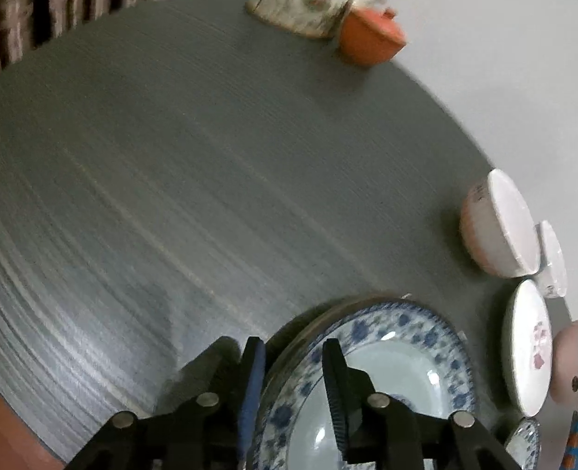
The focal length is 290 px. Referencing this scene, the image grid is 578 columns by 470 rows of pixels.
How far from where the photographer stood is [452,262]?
0.238 metres

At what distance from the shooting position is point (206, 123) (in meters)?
0.185

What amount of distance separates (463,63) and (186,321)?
49.4 centimetres

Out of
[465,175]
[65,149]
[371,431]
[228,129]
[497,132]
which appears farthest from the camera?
[497,132]

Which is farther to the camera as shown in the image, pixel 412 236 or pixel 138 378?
pixel 412 236

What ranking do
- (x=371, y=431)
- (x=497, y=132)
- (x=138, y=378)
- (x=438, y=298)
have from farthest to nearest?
1. (x=497, y=132)
2. (x=438, y=298)
3. (x=138, y=378)
4. (x=371, y=431)

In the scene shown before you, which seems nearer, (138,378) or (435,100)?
(138,378)

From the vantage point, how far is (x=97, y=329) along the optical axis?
0.367ft

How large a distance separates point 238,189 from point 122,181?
0.236 feet

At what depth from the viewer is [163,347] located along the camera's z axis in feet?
0.401

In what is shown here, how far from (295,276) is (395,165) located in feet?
0.525

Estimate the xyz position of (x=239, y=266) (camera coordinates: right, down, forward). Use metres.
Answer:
(-0.027, 0.017, 0.155)

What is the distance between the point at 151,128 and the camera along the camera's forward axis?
0.546ft

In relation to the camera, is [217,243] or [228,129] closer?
[217,243]

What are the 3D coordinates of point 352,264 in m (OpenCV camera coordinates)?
(0.043, 0.019, 0.187)

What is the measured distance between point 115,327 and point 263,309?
80mm

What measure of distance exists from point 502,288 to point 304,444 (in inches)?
11.73

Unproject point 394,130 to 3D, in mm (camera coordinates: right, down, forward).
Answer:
(114, -118, 283)

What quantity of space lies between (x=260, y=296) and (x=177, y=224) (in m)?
0.061

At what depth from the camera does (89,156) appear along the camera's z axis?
0.466 feet

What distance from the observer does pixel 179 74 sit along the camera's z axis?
195mm

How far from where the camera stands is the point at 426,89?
0.394 m

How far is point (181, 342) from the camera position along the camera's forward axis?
12.7 cm
